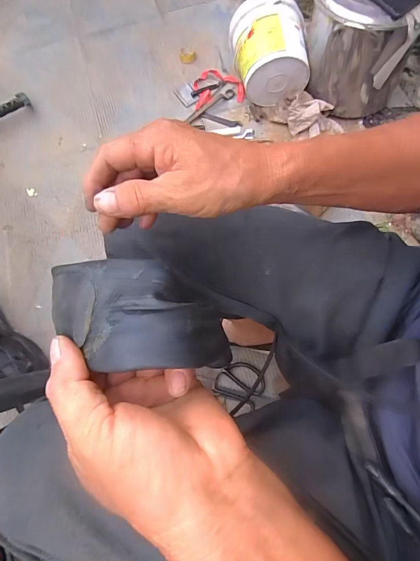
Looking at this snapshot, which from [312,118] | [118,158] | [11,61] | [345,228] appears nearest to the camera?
[118,158]

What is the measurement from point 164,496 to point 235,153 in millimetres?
194

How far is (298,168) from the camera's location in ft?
0.79

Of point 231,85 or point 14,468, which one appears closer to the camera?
point 14,468

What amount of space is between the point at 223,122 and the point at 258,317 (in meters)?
0.77

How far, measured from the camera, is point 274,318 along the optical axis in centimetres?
39.4

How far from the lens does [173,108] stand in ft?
3.38

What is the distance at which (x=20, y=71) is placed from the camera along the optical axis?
3.553 ft

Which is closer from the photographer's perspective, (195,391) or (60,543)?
(195,391)

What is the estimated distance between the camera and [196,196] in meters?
0.23

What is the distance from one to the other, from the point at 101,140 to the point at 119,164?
896mm

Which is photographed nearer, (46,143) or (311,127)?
(311,127)

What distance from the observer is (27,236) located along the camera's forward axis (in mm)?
917

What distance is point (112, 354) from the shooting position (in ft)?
0.58

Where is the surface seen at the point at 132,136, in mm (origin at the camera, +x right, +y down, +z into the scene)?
(-51, -95, 230)

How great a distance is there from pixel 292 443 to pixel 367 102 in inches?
38.15

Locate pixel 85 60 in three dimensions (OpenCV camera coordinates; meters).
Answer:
(-0.386, -0.687, 1.082)

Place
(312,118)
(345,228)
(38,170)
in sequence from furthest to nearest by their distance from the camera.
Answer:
(38,170)
(312,118)
(345,228)

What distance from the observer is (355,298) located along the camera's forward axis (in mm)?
360

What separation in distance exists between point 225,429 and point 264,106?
1.00 m

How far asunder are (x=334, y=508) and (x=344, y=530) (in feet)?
0.05

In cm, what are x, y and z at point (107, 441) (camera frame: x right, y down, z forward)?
(-4.5, 7.0, 16.1)

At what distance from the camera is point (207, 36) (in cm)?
108.3
